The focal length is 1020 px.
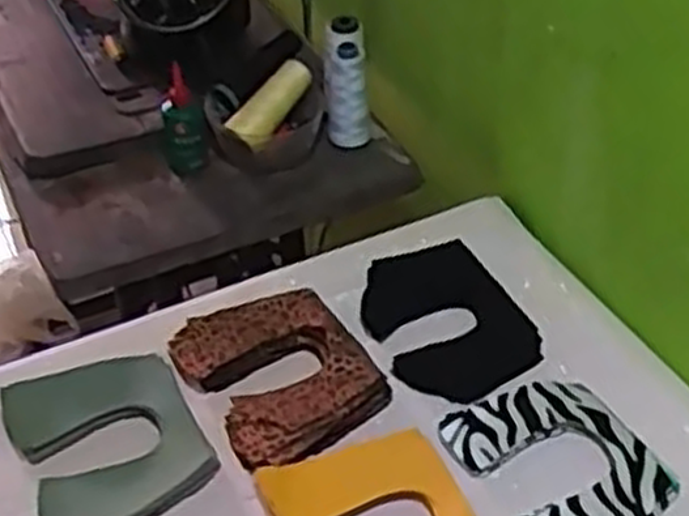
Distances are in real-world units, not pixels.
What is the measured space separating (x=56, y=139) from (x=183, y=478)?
48.8 cm

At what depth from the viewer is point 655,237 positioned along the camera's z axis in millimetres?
827

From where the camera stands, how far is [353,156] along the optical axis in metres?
1.113

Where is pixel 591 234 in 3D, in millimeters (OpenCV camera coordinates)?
(227, -22, 929)

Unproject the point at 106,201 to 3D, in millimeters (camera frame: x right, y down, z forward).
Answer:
(-244, -58, 1050)

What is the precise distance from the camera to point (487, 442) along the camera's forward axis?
776 mm

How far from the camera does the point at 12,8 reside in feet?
4.207

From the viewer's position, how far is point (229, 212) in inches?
42.35

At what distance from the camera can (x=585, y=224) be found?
0.931 m

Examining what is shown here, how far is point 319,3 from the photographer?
125.9cm

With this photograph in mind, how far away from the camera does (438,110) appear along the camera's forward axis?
106.5 centimetres

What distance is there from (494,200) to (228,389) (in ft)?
1.138

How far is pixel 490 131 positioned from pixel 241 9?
31.6cm

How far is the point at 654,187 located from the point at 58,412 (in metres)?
0.503

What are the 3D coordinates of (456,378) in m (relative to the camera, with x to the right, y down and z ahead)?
(0.094, 0.101, 0.853)

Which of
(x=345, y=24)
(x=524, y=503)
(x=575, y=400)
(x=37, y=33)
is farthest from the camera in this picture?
(x=37, y=33)

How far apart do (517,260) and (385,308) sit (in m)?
0.130

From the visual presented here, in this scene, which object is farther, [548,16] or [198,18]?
[198,18]

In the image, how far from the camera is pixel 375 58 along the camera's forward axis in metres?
1.103

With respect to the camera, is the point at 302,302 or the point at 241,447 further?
the point at 302,302

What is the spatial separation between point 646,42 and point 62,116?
62.3 centimetres

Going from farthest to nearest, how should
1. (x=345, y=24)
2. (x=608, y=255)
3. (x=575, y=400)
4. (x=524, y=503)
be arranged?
(x=345, y=24) → (x=608, y=255) → (x=575, y=400) → (x=524, y=503)

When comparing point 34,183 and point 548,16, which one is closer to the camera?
point 548,16
